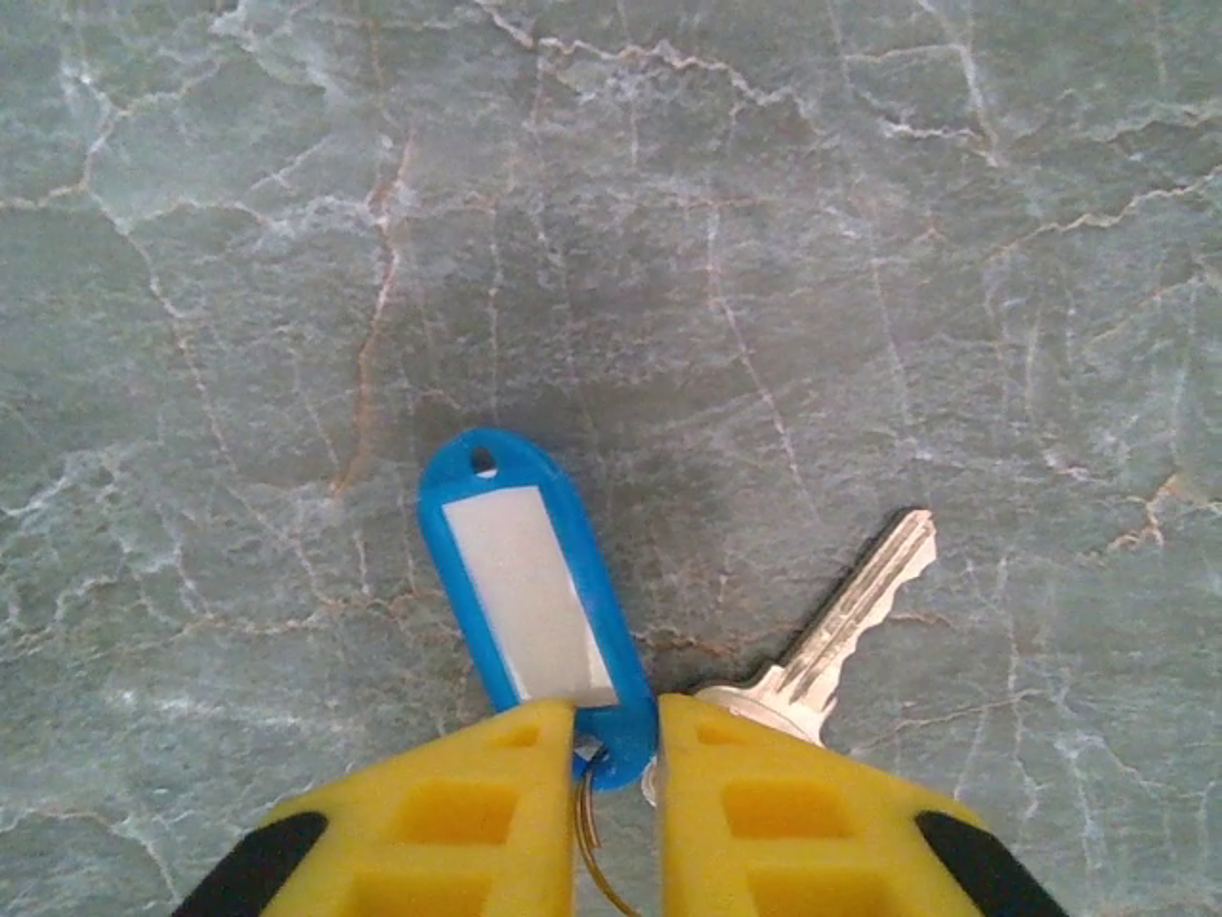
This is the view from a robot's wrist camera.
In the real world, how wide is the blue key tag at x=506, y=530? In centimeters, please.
1.9 centimeters.
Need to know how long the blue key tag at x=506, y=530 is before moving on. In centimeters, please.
4.8 centimeters.
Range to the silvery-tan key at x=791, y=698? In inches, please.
4.0 inches.
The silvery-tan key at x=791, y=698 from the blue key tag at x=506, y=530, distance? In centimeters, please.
4.6 centimeters.
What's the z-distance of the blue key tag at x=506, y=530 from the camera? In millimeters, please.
87 millimeters.
